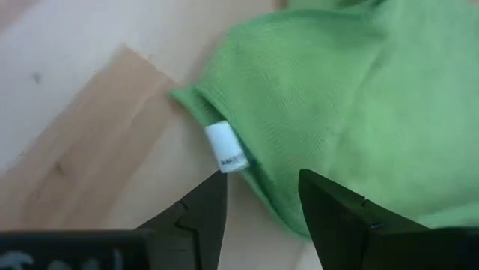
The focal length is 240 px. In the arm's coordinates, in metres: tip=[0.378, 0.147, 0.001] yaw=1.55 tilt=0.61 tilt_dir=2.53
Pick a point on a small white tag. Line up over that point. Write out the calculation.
Small white tag: at (226, 153)
Going straight down, the gripper lands at: (254, 176)
Error right in the picture ≈ -0.015 m
Error up in the picture ≈ 0.011 m
Picture right, in the arm's axes = (cos(yaw), sin(yaw)) = (cos(1.55), sin(1.55)) = (0.021, 1.000)
Picture up, in the arm's axes = (-sin(yaw), cos(yaw)) = (-1.000, 0.021)
Move = error right * picture right + error up * picture up = -0.015 * (0.021, 1.000) + 0.011 * (-1.000, 0.021) = (-0.011, -0.015) m
Target = tip + move = (0.378, 0.147) + (-0.011, -0.015) = (0.367, 0.132) m
Distance to move = sqrt((-0.011)^2 + (-0.015)^2) = 0.019 m
Lined up before moving (within 0.02 m)? 0.019 < 0.02, so yes
